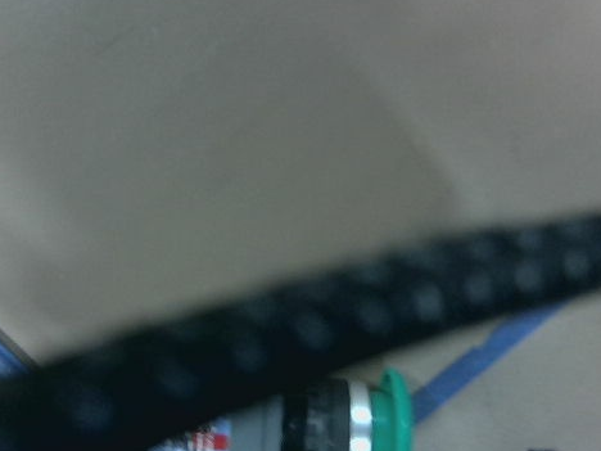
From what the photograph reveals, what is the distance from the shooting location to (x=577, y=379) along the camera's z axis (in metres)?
0.214

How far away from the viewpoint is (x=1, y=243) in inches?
7.31

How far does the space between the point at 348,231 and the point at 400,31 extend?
65 millimetres

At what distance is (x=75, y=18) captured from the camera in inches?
7.03

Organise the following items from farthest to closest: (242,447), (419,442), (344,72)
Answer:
(419,442)
(344,72)
(242,447)

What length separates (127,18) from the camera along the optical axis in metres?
0.180

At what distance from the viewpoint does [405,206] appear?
198 millimetres

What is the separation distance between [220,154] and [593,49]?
125 mm

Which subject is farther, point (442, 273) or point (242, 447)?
point (442, 273)

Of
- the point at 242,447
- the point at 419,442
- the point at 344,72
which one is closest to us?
the point at 242,447

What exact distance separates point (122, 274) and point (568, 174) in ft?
0.496

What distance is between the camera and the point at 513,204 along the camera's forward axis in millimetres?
202

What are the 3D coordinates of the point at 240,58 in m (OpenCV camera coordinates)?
(-0.018, -0.051, 0.185)

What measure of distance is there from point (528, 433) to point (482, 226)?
0.261 feet

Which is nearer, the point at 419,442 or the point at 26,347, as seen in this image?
the point at 26,347

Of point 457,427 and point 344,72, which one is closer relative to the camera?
point 344,72

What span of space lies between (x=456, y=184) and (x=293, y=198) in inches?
2.14

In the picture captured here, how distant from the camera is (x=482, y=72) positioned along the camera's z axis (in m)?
0.194

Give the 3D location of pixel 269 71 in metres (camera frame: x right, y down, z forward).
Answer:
(-0.010, -0.048, 0.187)

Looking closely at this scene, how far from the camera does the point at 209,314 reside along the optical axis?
196 millimetres

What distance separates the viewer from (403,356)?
206 mm

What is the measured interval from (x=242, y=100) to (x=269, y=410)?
0.095m

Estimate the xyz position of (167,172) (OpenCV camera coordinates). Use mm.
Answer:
(-42, -17, 188)
